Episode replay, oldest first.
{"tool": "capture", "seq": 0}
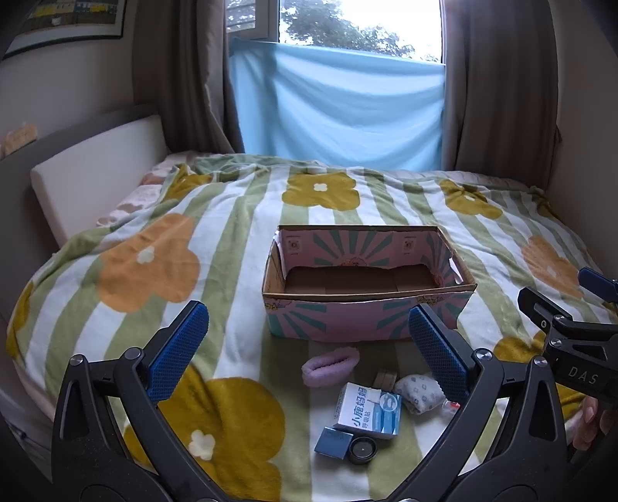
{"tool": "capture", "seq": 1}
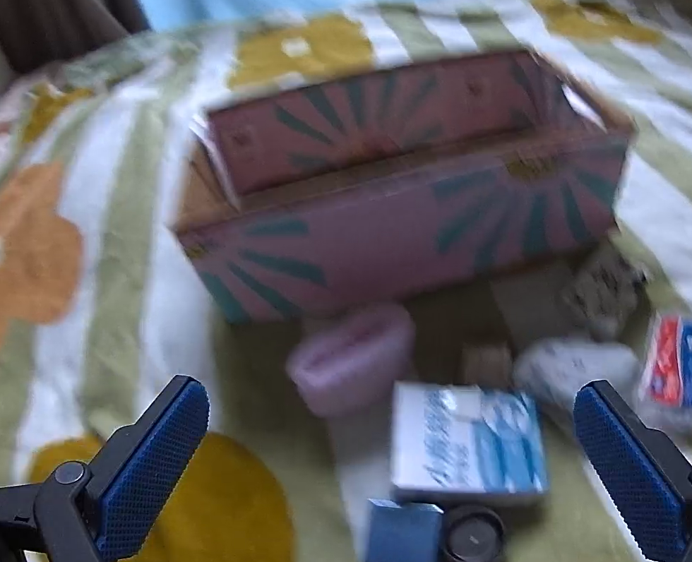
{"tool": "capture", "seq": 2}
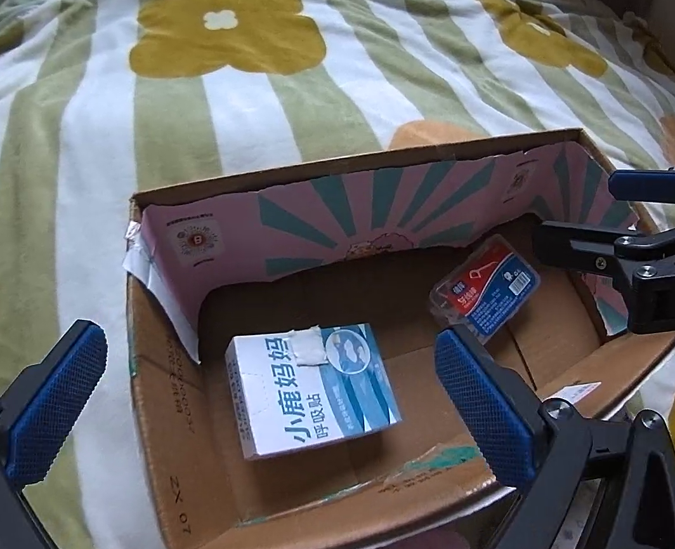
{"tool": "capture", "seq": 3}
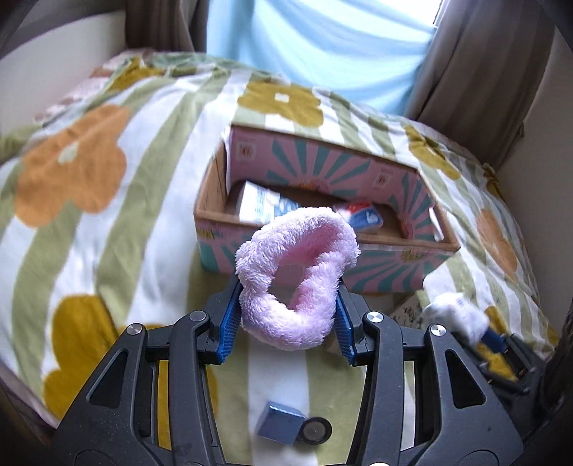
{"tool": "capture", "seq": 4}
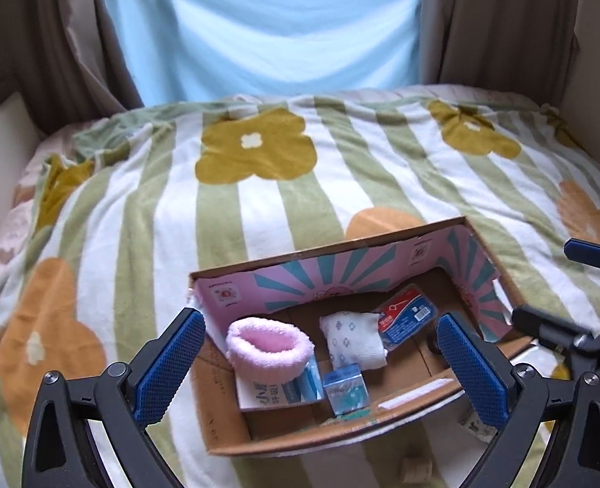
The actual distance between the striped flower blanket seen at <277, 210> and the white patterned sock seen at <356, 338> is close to 23.0 cm.
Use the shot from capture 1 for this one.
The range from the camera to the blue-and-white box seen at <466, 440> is 22.0 cm.
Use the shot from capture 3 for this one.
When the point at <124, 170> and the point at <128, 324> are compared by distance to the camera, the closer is the point at <128, 324>.
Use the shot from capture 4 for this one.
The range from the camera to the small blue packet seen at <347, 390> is 23.9 cm.
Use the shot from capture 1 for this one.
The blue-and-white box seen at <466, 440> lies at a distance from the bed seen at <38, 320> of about 40.0 cm.
